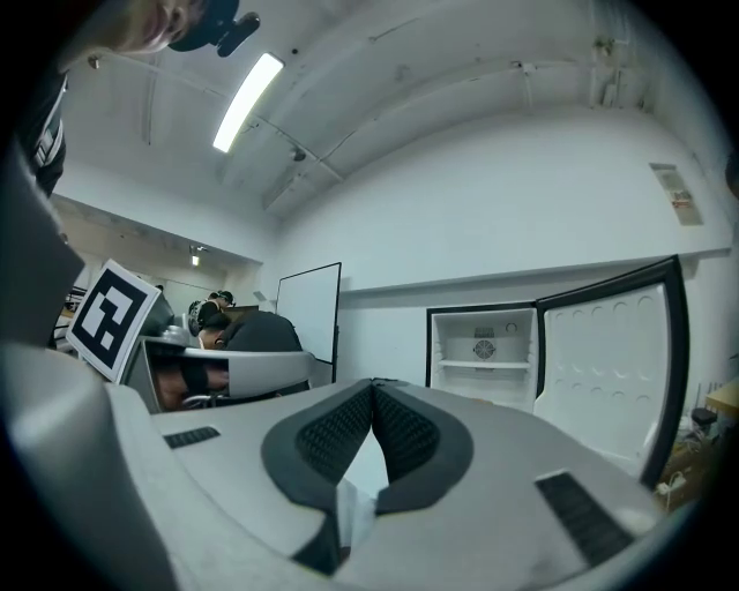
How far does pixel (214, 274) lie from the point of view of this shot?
387 centimetres or so.
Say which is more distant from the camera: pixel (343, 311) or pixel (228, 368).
Looks like pixel (343, 311).
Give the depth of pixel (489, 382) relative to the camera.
I'd estimate 64 centimetres.
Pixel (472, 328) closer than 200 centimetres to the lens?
yes
